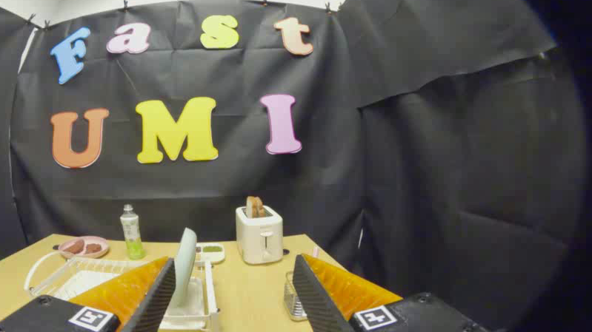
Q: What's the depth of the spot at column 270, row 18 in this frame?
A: 1041 mm
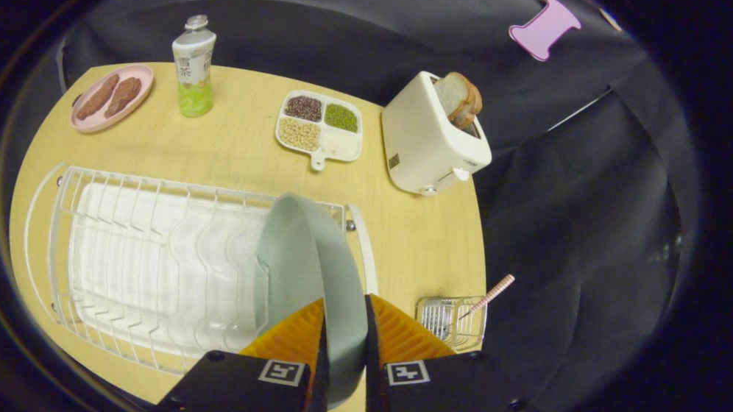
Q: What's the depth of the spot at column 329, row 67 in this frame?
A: 487 mm
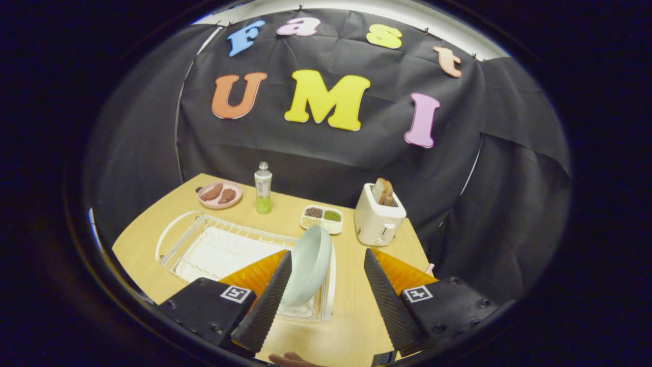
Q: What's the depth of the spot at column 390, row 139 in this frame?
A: 696 mm
